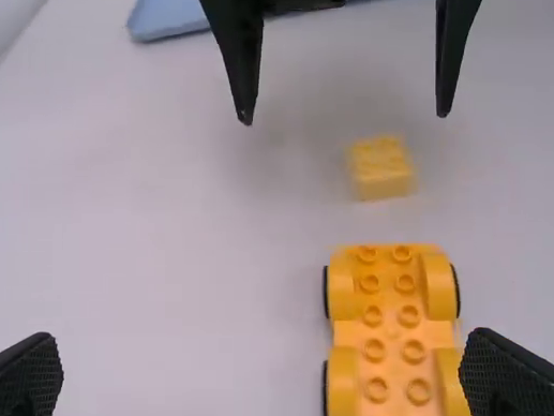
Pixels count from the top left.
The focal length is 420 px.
The spot at pixel (170, 21) has a depth from the camera of 46.8 centimetres.
In the comparison between the spot at pixel (12, 48) and the spot at pixel (69, 218), the closer to the camera is the spot at pixel (69, 218).
Of the spot at pixel (415, 144) and the spot at pixel (95, 115), the one sitting further away is the spot at pixel (95, 115).
The camera sees the spot at pixel (522, 145) at a depth of 27.1 centimetres.
The distance of the spot at pixel (522, 145) from the spot at pixel (12, 48) is about 58.1 centimetres.
Relative to the camera, the spot at pixel (462, 30) sits at a depth of 18.3 centimetres.
The straight-line distance between the spot at pixel (69, 218) and the spot at pixel (95, 115) is 12.5 centimetres.
